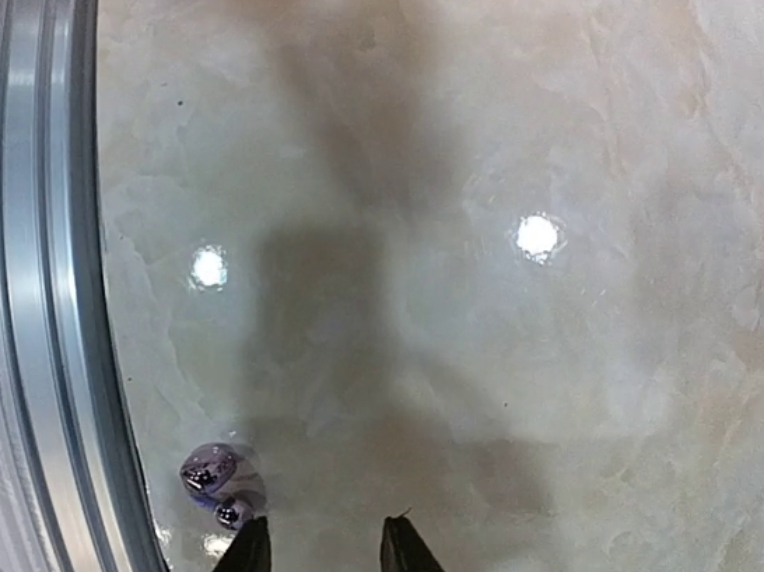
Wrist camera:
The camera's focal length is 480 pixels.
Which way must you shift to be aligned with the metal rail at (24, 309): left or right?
Left, no doubt.
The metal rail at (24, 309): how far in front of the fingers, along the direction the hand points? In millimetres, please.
About 89mm, forward only.
